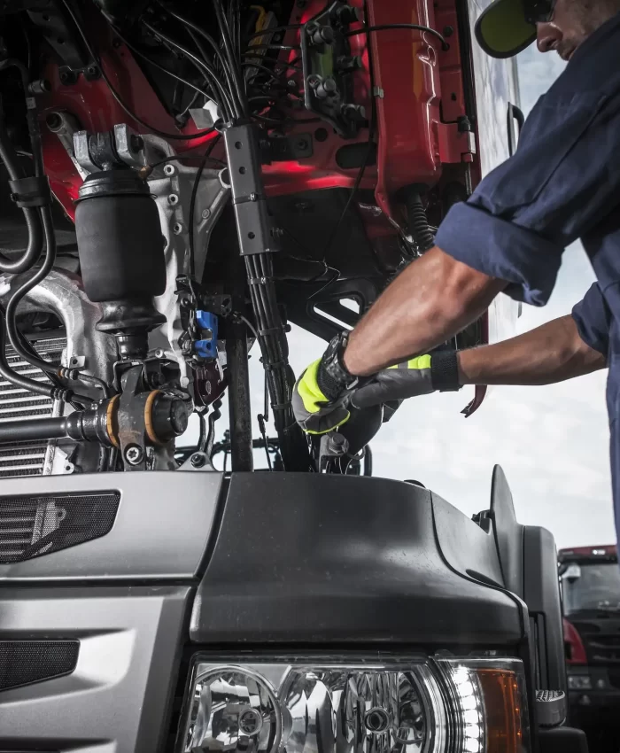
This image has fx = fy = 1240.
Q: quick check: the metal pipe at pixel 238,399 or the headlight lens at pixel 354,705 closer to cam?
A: the headlight lens
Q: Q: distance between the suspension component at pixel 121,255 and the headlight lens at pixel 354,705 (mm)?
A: 965 mm
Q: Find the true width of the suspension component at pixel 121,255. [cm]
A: 15.0 cm
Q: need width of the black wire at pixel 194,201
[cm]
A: 0.7 cm
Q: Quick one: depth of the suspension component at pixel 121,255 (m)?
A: 2.230 m
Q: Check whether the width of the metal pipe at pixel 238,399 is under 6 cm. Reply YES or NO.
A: YES
